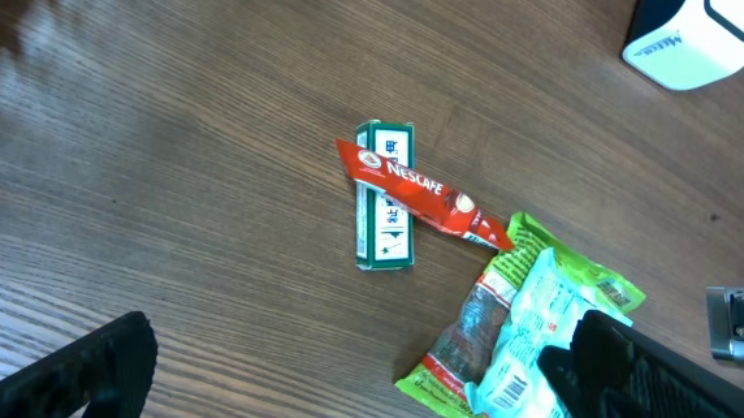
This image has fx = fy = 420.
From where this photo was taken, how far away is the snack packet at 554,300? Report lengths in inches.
12.2
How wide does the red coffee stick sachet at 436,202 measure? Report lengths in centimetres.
2.7
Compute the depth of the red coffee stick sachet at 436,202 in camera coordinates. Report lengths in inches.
11.1
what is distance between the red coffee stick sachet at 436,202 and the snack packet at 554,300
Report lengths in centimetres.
12.0
